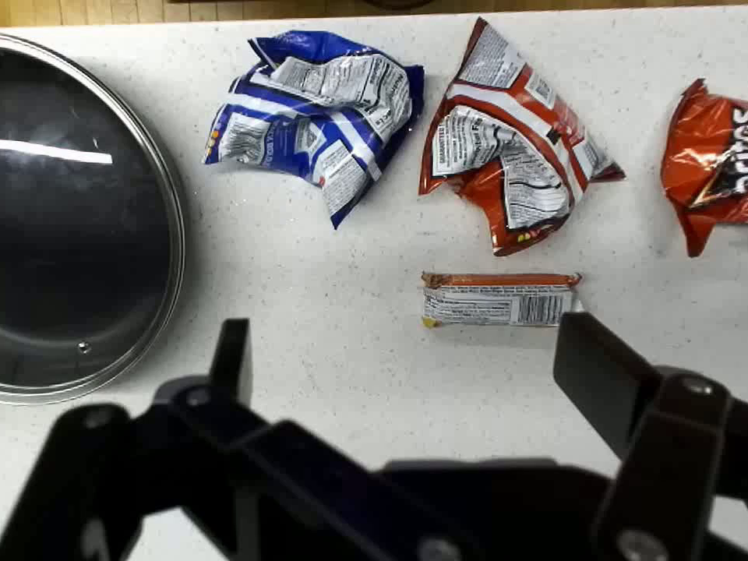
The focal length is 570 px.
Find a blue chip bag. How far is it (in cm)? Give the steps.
Pixel: (323, 109)
Edges: (236, 77), (392, 154)
Apparent size = √((392 − 236)² + (154 − 77)²) = 174 px
Physical size ≈ 12.6 cm
Distance from the camera = focal length × physical size / apparent size = 570 × 12.6 / 174 = 41.3 cm
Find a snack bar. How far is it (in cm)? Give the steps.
Pixel: (499, 301)
Edges: (423, 299), (578, 299)
Apparent size = 578 − 423 = 155 px
Physical size ≈ 11.8 cm
Distance from the camera = focal length × physical size / apparent size = 570 × 11.8 / 155 = 43.4 cm
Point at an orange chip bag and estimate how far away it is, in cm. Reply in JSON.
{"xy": [733, 167], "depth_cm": 38.7}
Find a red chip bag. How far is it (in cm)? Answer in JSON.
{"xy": [515, 145], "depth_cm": 39.0}
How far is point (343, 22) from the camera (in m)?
0.419
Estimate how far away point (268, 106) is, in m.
0.394
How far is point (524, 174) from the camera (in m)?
0.393
